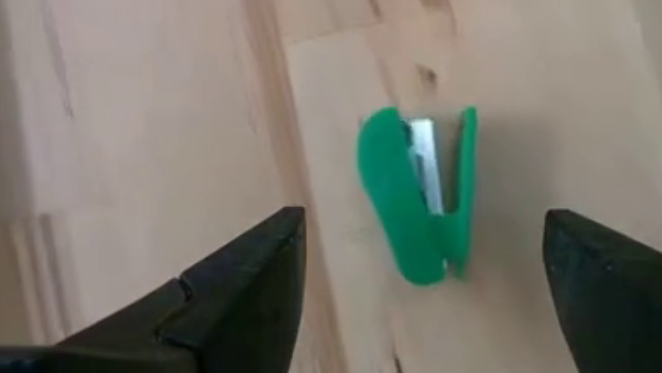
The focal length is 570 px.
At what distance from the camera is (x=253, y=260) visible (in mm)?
84

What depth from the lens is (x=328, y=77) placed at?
139 millimetres

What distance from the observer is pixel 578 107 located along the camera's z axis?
12.9 centimetres

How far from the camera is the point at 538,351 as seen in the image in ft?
0.422

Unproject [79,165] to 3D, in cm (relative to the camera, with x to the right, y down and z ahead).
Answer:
(-6.3, -0.6, 14.9)

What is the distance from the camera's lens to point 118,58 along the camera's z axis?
0.487ft

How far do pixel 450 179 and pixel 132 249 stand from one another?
80mm

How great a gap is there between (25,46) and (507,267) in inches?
5.30

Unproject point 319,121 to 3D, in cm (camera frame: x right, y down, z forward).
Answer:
(-0.2, -1.6, 13.9)

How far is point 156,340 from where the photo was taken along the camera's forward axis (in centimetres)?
6.4

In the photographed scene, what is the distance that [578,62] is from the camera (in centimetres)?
13.0

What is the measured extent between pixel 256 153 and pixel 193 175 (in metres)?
0.017

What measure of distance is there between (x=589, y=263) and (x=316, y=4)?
0.091m

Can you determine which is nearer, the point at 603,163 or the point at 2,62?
the point at 603,163

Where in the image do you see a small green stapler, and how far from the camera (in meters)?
(419,191), 0.119 meters

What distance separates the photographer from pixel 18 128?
0.498 ft

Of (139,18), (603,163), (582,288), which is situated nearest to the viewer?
(582,288)

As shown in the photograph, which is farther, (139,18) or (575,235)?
(139,18)
